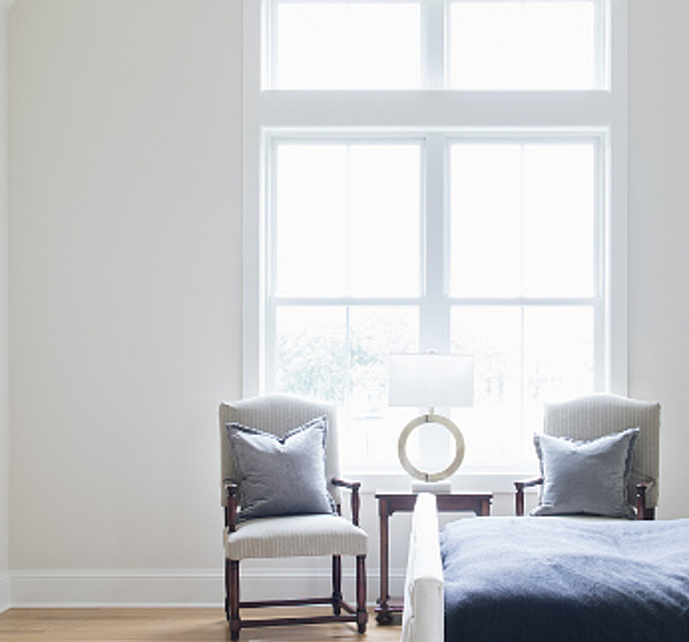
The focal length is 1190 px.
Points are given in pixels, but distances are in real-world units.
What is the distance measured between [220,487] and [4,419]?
110 centimetres

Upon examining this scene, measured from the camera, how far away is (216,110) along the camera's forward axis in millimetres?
5957

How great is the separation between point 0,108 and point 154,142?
2.47 feet

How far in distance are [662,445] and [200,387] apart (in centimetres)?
229

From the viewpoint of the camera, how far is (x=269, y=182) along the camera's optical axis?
6.08 meters

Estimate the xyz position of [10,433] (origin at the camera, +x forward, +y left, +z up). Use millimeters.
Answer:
(5970, 1636, -558)

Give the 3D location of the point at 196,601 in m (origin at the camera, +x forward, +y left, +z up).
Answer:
(5.85, 0.73, -1.38)

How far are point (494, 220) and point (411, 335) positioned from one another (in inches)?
28.3

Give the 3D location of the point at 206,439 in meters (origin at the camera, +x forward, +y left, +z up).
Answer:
(5.88, 0.68, -0.58)

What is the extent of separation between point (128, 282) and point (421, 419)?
1.60 m

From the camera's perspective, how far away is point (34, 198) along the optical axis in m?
6.02

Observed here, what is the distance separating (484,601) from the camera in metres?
2.53

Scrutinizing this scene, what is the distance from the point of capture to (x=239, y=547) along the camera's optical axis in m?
4.98

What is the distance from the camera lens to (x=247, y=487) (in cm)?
527

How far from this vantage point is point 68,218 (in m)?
6.00

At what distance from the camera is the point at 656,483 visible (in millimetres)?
5201

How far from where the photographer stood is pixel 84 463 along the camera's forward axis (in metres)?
5.92

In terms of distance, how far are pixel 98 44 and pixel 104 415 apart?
5.95 feet
